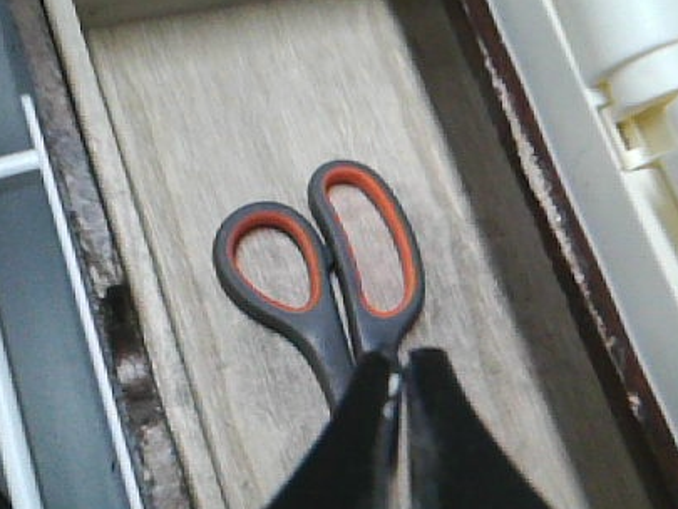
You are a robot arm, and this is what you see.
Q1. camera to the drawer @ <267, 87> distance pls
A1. 34.5 centimetres

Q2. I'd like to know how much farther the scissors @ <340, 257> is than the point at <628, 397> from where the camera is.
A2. 8.0 centimetres

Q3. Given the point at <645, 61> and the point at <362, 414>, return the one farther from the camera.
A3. the point at <645, 61>

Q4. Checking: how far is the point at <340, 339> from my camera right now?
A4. 30.7 centimetres

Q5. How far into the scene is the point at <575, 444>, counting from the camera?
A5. 31.8 centimetres

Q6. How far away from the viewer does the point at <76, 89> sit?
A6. 28.9 centimetres

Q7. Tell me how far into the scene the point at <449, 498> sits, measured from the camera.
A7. 7.8 centimetres

